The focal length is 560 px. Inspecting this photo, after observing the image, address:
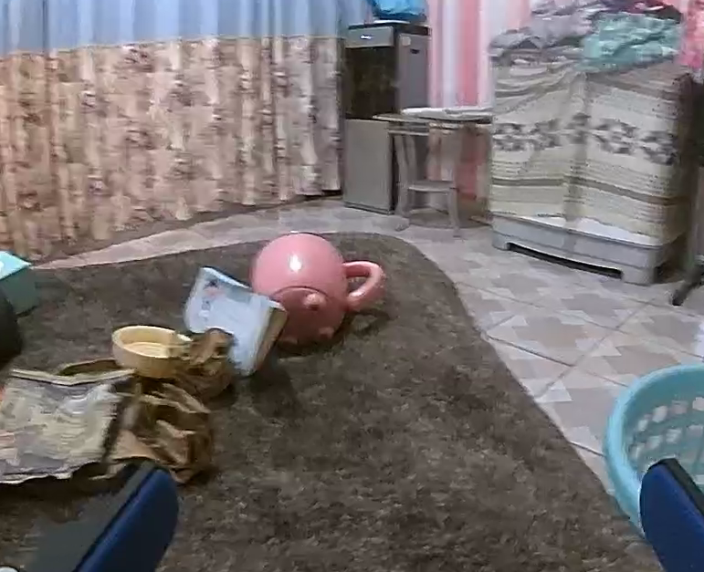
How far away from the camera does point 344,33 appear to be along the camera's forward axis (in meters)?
2.924

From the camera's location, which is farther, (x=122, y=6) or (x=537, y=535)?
(x=122, y=6)

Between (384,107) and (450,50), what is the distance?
18.48 inches

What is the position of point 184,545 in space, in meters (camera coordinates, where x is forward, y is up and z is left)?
(0.237, -0.120, 0.081)

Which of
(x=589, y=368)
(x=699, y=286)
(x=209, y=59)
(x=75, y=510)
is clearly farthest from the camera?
(x=209, y=59)

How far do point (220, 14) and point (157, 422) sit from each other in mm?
2725

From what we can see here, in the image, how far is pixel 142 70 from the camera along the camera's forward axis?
7.866 feet

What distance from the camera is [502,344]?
4.935 ft

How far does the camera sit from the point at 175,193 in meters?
2.719

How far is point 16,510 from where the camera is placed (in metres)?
0.250

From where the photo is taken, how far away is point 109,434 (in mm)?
295

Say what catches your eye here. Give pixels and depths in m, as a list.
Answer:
- pink pot (309,285): 0.409 m
- bowl (149,348): 0.386 m

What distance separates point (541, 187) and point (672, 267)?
627 mm

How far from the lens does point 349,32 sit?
2.857m

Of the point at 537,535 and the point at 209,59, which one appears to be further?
the point at 209,59

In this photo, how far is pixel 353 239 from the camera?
2.057 feet

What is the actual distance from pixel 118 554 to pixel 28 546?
0.211 m

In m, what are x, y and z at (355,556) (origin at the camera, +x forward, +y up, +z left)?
(0.231, -0.120, 0.000)
